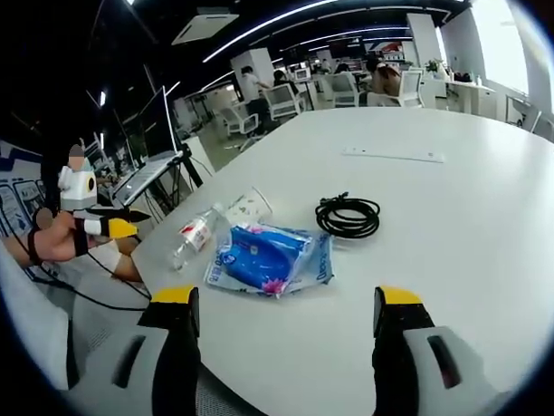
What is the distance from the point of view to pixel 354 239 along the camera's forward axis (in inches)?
11.04

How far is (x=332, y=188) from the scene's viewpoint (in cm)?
39.8

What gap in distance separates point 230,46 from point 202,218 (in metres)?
5.390

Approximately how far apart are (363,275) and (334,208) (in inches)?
5.50

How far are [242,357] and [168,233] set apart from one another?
1.342 ft

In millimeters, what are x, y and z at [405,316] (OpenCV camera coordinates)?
(63, 54, 67)

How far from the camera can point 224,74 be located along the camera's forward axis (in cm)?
413.5

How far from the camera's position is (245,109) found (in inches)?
128.69

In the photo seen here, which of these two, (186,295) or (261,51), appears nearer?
(186,295)

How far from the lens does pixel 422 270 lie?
19.4cm

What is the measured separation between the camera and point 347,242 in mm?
282

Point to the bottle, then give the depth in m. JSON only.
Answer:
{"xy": [193, 235], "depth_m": 0.356}

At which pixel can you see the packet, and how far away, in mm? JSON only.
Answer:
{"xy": [271, 256], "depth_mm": 275}

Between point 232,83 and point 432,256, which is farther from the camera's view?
point 232,83

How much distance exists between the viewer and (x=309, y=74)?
293.6 centimetres

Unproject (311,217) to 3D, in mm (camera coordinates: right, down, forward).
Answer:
(65, 17, 353)

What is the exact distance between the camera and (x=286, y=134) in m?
0.817

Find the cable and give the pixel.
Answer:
[348, 216]

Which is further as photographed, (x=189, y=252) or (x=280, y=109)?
(x=280, y=109)

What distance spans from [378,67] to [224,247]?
2700mm
